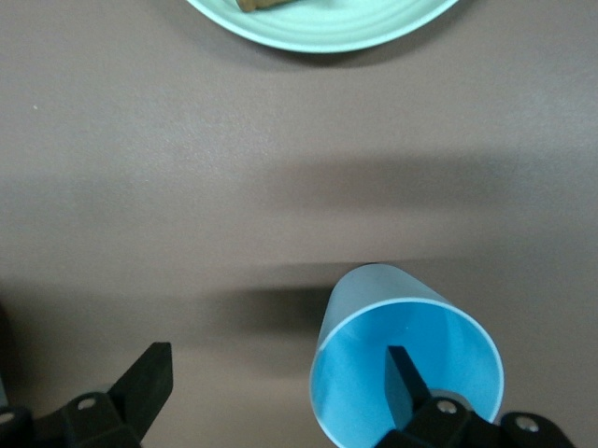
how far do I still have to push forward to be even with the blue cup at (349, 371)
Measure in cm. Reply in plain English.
Along where the gripper points, the separation between its tips and the blue cup at (349, 371) is 3.3 cm.
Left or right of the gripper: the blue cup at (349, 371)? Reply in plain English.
The side of the gripper that the blue cup at (349, 371) is on is the right.
